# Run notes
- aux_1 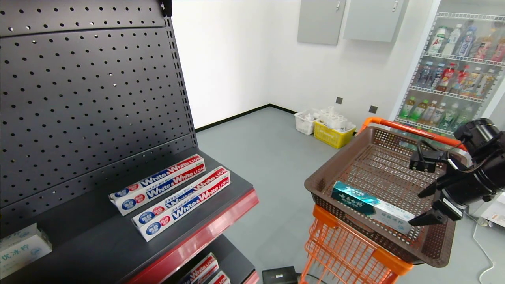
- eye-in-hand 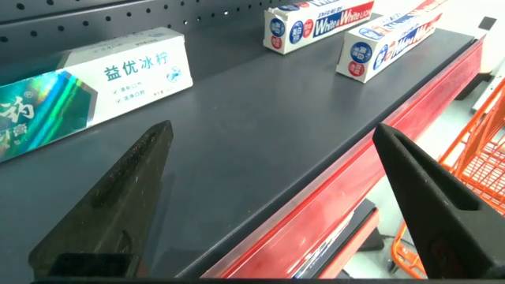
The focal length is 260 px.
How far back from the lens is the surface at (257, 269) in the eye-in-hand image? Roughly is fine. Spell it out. Fifteen centimetres
